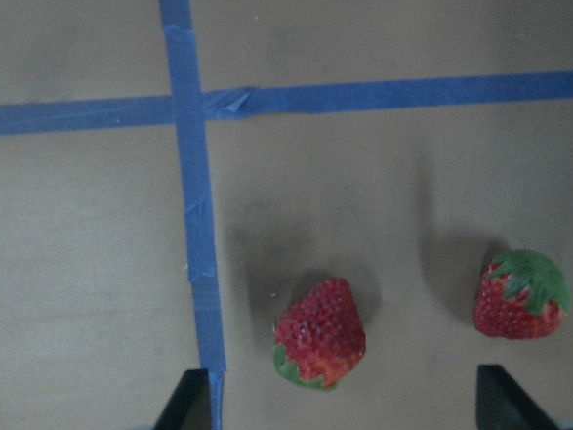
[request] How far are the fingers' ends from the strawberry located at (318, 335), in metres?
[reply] About 0.021 metres.
